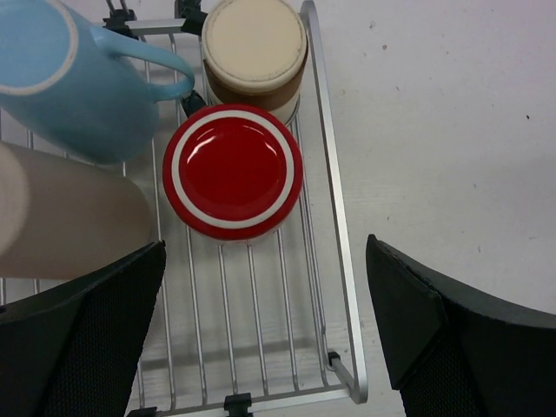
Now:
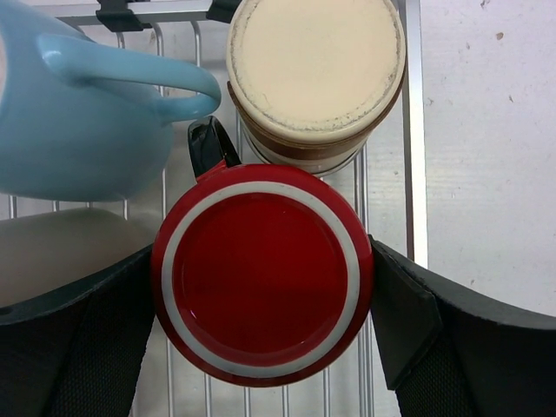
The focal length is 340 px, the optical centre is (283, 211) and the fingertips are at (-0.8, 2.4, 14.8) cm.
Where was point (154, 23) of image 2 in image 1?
[141, 36]
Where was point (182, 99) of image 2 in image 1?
[167, 85]
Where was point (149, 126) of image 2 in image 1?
[145, 101]
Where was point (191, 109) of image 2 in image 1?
[174, 91]
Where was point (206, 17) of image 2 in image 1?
[180, 30]
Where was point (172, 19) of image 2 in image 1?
[155, 32]
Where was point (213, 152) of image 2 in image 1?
[197, 103]
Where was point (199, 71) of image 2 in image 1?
[181, 59]
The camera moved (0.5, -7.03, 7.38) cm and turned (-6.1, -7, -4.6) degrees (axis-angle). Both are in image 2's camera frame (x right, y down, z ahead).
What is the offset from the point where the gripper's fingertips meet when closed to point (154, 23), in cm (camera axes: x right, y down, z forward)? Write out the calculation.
Match in image 1: (141, 36)
Lens distortion: small
With the camera's turn undone = (141, 36) rotated by (6.1, 7, 4.6) degrees = (196, -14)
Shift in x = 196 - 154 = 42 px
Pixels from centre = 196 - 283 = -87 px
Depth = (focal length * move right - pixels from centre * move ahead) / shift = (340 * 0.5 - (-87) * 7.38) / 42 = (170 - (-642.06)) / 42 = 812.06 / 42 = 19.3 cm
Right of the camera ~ -7.5 cm
Down from the camera ~ -10.8 cm
Offset = (right, down, depth) - fingertips = (-7.5, -10.8, 19.3) - (-0.8, 2.4, 14.8) = (-6.7, -13.2, 4.5) cm
Between the fingers? no
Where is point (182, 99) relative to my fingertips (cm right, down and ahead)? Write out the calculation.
Match in image 1: (167, 85)
Lens distortion: small
With the camera's turn undone = (167, 85) rotated by (6.1, 7, 4.6) degrees = (219, 39)
Shift in y = 39 - 99 = -60 px
Pixels from centre = 39 - 211 = -172 px
Depth = (focal length * move down - pixels from centre * move ahead) / shift = (340 * (-7.03) - (-172) * 7.38) / (-60) = (-2390.2 - (-1269.36)) / (-60) = -1120.84 / (-60) = 18.7 cm
Right of the camera = (x - centre x) * depth / focal length = (182 - 283) * 18.7 / 340 = -5.6 cm
Down from the camera = (y - centre y) * depth / focal length = (99 - 211) * 18.7 / 340 = -6.2 cm
Offset = (right, down, depth) - fingertips = (-5.6, -6.2, 18.7) - (-0.8, 2.4, 14.8) = (-4.8, -8.6, 3.9) cm
Between the fingers? no
